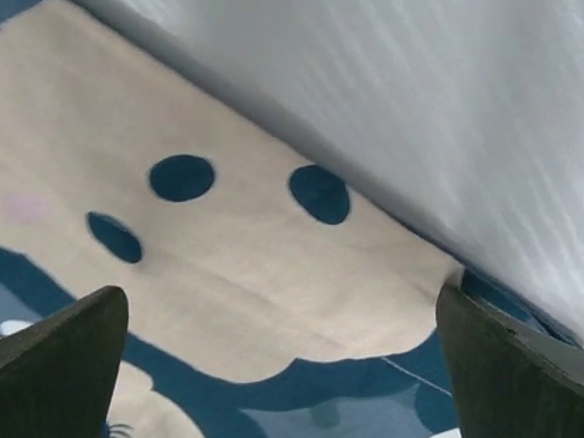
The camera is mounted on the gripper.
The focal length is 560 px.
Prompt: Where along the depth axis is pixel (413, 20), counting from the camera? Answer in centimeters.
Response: approximately 10.2 cm

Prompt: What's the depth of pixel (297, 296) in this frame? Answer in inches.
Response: approximately 6.4 in

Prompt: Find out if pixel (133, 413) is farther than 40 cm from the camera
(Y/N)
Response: N

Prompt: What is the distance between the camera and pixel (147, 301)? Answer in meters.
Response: approximately 0.176 m

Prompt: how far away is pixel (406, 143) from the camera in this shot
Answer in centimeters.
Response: approximately 12.1 cm

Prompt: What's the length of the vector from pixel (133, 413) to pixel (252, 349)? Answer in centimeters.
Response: approximately 6.9 cm

